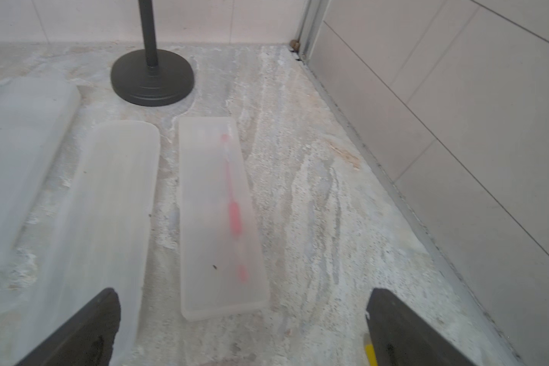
how far forward along the gripper's pointing direction is the red pen seen at (235, 219) relative to the finger tips
Give it in mm. No need to be exact.
137mm along the approach axis.
How far across, left or right, is the round black stand seen at (153, 77) from the jaws? Give it in mm. No need to be exact.
131mm to the left to line up with the round black stand seen at (153, 77).
Report the depth value at the round black stand seen at (153, 77). Give it in mm. No need to be exact.
Roughly 362mm from the viewpoint.
Would you need to slide right to line up with the red pen seen at (235, 219)? Reply YES or NO.
NO
In the wrist image, what vertical offset does the round black stand seen at (153, 77) have from the end effector's pointing axis? Give it in mm. No need to be exact.
The round black stand seen at (153, 77) is 11mm up.
